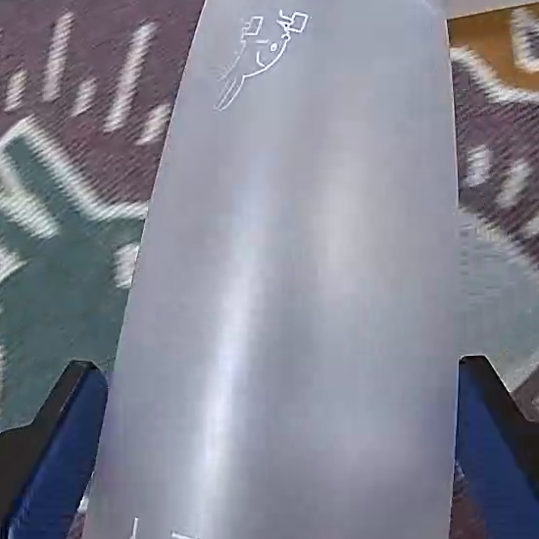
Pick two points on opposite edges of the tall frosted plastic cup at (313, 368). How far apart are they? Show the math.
True span ≈ 6.3 cm
Endpoints: (123, 324), (455, 401)
Span in the image = √((455 − 123)² + (401 − 324)²) = 341 px
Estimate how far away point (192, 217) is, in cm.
11.3
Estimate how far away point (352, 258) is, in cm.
10.4
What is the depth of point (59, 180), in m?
0.27
